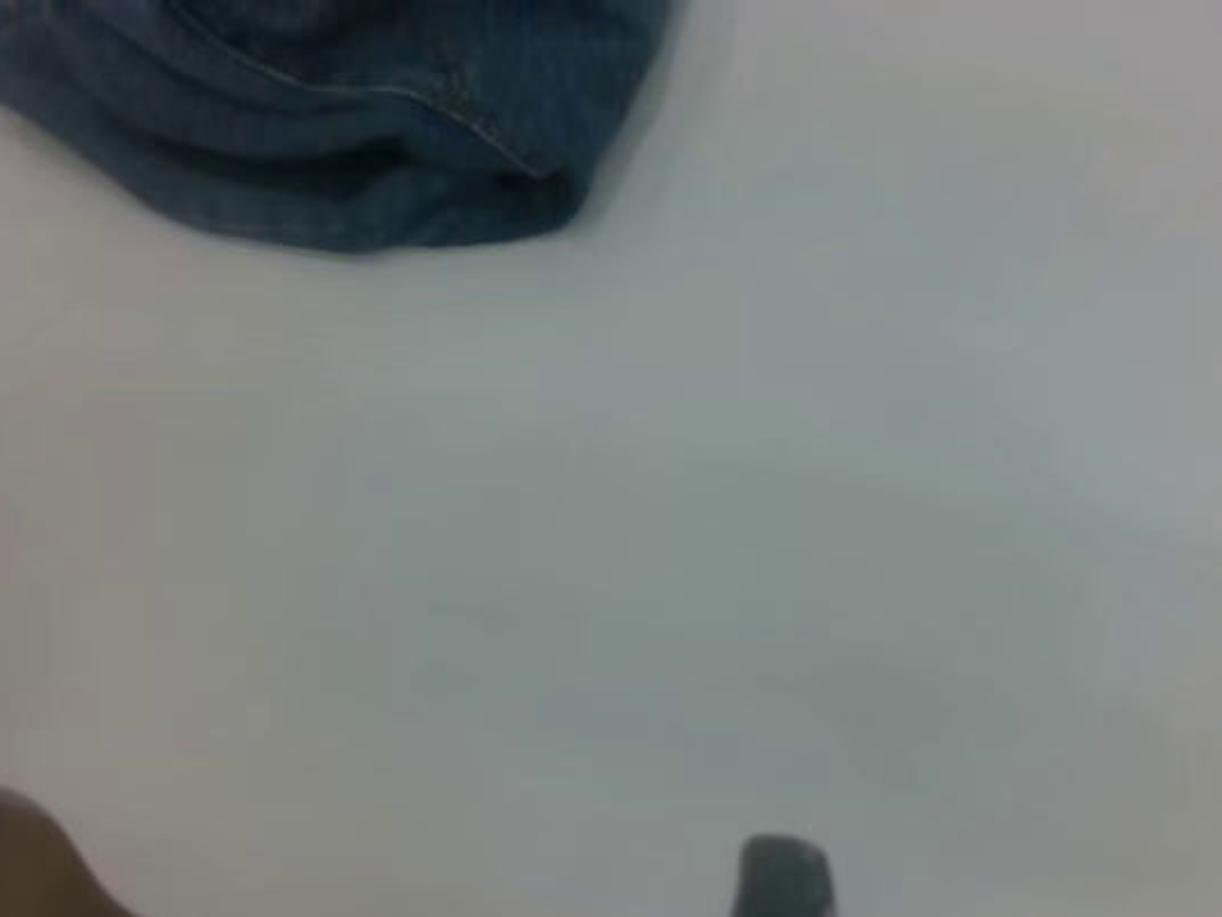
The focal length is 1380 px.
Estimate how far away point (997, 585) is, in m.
0.441
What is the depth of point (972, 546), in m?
0.448
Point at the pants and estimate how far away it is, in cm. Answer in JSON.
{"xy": [297, 115], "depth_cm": 50.0}
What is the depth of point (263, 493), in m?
0.464
